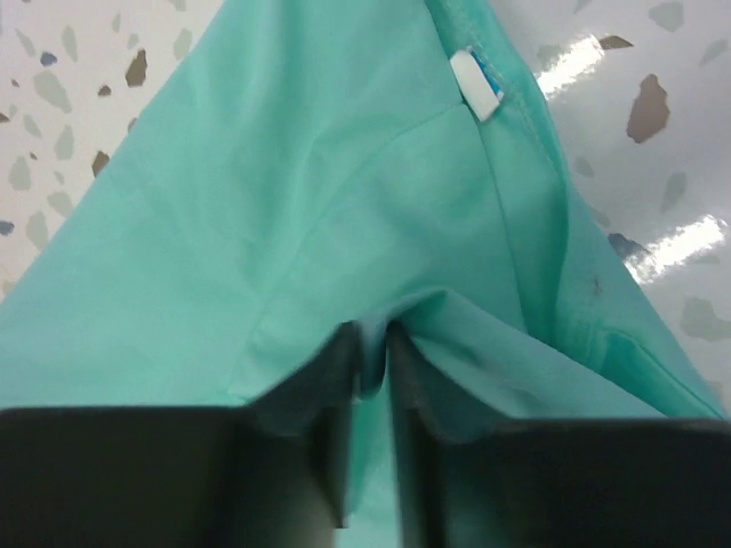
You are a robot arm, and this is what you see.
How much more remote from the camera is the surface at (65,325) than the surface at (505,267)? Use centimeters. Approximately 8.9 centimetres.
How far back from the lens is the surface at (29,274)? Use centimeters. Maybe 26.3 centimetres.
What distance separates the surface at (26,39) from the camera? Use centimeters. 23.1 centimetres, roughly.
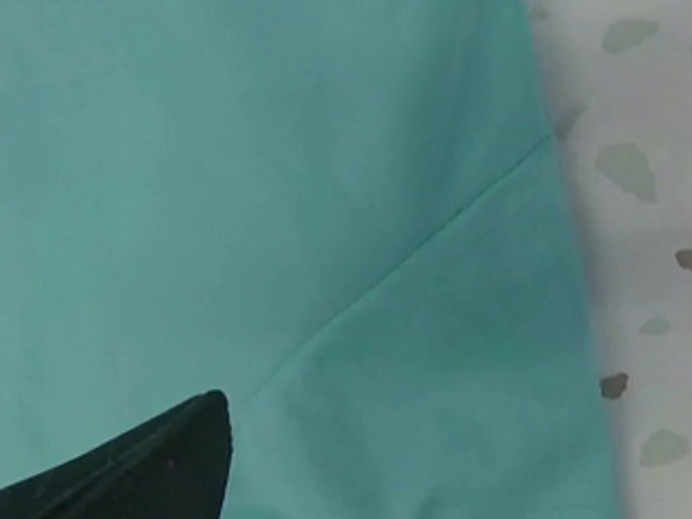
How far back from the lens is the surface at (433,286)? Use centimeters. Maybe 23.2 centimetres.
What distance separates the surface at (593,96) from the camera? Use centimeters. 21.0 centimetres, roughly.
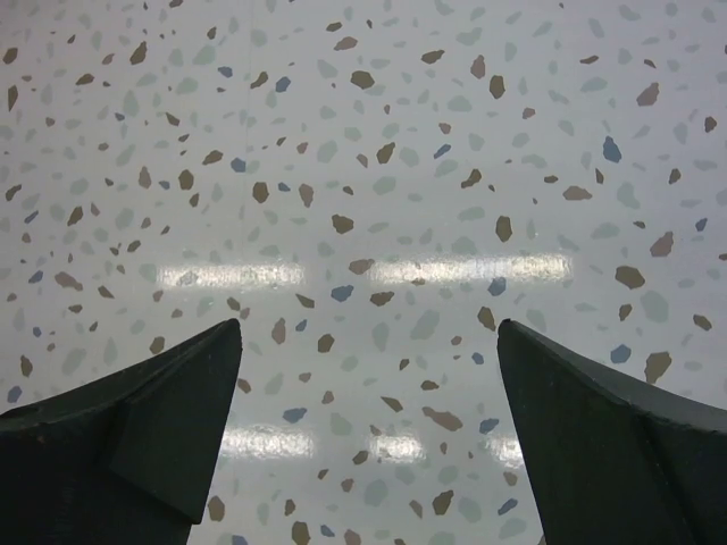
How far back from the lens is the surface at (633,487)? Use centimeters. Maybe 7.3 centimetres.
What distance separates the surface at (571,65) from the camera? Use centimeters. 35.6 centimetres, roughly.
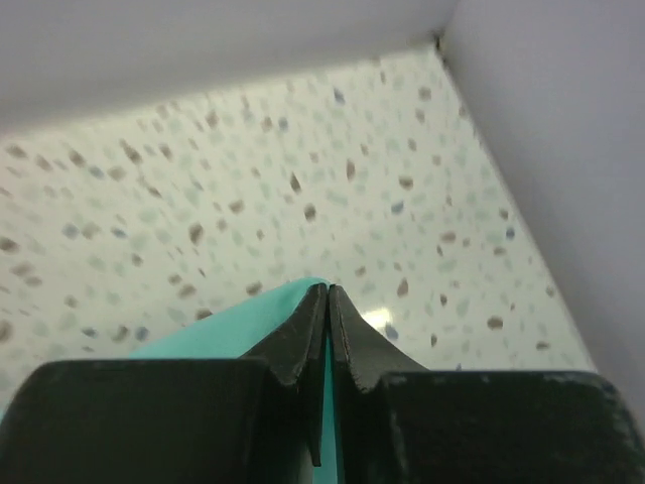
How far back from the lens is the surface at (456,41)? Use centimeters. Maybe 60.7 centimetres.
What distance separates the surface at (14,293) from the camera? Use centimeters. 44.3 centimetres, roughly.
